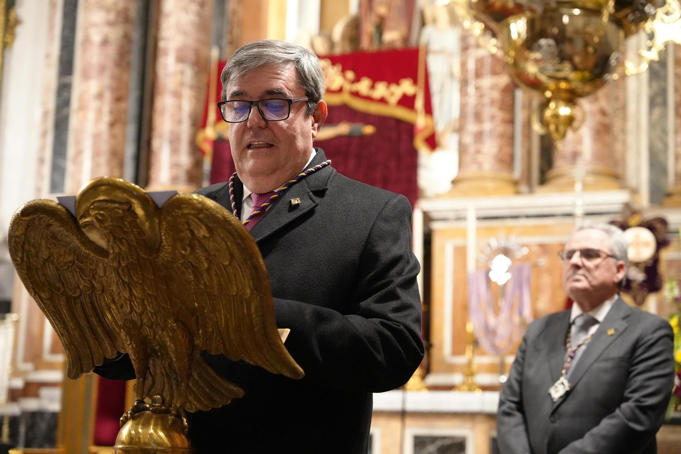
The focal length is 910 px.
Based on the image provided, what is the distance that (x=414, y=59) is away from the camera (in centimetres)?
693

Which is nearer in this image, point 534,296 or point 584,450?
point 584,450

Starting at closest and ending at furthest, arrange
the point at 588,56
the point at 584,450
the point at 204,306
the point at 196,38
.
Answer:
the point at 204,306
the point at 584,450
the point at 588,56
the point at 196,38

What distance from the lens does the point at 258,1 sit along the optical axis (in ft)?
27.0

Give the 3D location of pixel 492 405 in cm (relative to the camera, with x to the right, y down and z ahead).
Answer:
(89, 105, 537)

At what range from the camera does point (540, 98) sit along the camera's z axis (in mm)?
5953

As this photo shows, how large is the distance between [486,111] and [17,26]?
4.51 meters

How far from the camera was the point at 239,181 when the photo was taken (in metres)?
2.14

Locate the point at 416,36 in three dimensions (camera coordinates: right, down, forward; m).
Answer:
(0.64, -1.59, 7.64)

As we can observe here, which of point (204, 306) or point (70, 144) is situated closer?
point (204, 306)

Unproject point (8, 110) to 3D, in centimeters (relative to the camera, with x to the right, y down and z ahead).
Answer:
(-303, -107, 834)

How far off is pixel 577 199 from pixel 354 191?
4566mm

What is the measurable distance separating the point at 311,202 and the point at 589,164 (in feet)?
15.9

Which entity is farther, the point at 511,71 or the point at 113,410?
the point at 113,410

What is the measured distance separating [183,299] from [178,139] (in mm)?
5998

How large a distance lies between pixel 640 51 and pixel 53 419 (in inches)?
204

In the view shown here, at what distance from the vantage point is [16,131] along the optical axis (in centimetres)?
831

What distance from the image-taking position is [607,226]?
4.31 meters

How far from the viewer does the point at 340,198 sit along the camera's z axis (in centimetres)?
204

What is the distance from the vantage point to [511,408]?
4.04 metres

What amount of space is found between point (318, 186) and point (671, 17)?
4.40 meters

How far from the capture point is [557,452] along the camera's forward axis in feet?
12.4

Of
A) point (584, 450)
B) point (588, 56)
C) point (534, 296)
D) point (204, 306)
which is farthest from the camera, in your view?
point (534, 296)
